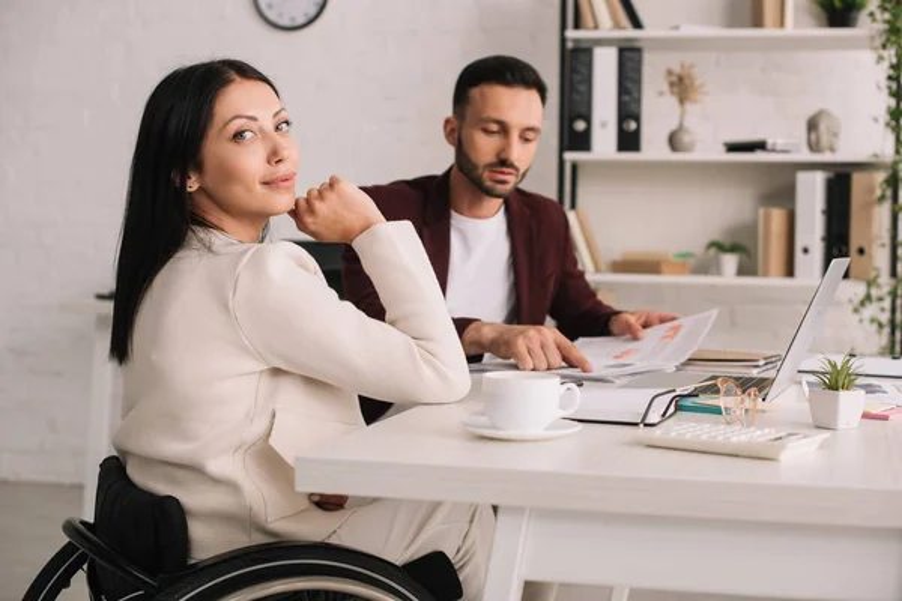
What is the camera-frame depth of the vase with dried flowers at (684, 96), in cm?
363.1
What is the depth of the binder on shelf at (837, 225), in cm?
344.5
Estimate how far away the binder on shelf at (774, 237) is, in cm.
351.0
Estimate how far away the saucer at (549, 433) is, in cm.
118.5
